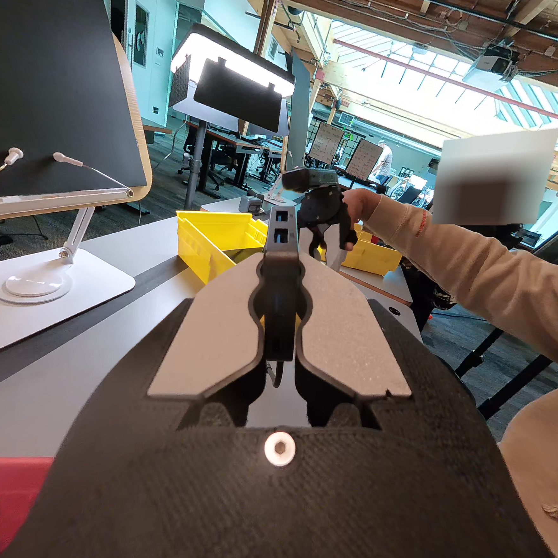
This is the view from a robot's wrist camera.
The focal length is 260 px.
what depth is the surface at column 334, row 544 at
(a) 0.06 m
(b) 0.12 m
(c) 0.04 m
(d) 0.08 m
(c) 0.04 m
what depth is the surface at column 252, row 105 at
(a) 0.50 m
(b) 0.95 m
(a) 0.50 m
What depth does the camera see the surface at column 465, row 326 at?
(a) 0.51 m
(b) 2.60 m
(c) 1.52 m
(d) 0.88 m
(b) 2.60 m
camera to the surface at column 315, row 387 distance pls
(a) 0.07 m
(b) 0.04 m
(a) 0.07 m
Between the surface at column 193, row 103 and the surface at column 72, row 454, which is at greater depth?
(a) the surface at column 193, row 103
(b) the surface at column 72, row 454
(a) the surface at column 193, row 103
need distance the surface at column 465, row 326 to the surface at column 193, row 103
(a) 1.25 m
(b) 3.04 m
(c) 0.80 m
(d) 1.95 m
(b) 3.04 m
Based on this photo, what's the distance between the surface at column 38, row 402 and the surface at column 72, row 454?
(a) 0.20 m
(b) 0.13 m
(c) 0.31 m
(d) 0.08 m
(c) 0.31 m
